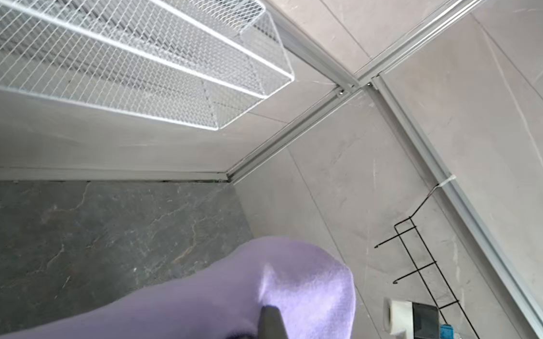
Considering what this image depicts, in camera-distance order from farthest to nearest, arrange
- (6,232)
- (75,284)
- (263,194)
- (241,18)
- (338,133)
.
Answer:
1. (263,194)
2. (338,133)
3. (75,284)
4. (6,232)
5. (241,18)

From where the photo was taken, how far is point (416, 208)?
2.397 feet

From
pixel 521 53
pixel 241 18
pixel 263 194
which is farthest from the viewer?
pixel 263 194

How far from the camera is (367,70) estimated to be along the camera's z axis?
2.460ft

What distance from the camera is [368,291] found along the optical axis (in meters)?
0.781

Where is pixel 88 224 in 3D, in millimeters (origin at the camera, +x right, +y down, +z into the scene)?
(-309, 85, 538)

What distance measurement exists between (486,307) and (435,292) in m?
0.088

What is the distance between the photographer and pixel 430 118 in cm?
70.9

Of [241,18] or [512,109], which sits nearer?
[241,18]

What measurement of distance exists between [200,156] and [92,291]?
0.365 m

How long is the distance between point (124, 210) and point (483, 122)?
72.2 centimetres

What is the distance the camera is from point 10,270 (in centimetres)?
42.2

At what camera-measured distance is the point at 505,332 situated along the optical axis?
65.1cm

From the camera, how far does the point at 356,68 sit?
73.6 centimetres

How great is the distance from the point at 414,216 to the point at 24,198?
0.731m

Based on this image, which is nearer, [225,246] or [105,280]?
[105,280]

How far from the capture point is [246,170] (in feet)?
3.065

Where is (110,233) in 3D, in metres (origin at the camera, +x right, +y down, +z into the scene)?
(-0.283, 0.103, 0.561)

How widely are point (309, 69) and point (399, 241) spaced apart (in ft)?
1.341

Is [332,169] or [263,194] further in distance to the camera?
[263,194]

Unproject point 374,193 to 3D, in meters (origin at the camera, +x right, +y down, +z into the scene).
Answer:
(0.238, 0.050, 0.776)

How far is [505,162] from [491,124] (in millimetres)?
72

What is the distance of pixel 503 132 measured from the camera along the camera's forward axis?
2.122ft
